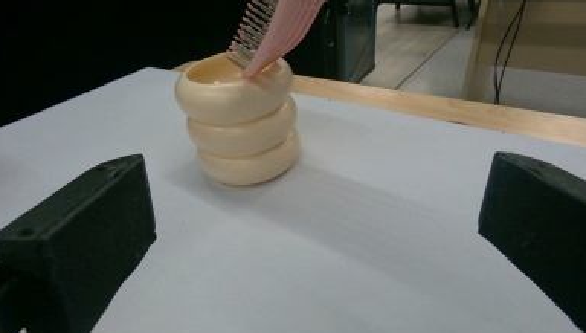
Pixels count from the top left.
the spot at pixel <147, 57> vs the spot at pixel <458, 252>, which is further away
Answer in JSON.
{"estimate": "spot at pixel <147, 57>"}
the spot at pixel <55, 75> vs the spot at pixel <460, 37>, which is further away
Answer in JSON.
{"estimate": "spot at pixel <460, 37>"}
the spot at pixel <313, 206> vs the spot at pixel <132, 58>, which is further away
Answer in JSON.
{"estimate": "spot at pixel <132, 58>"}
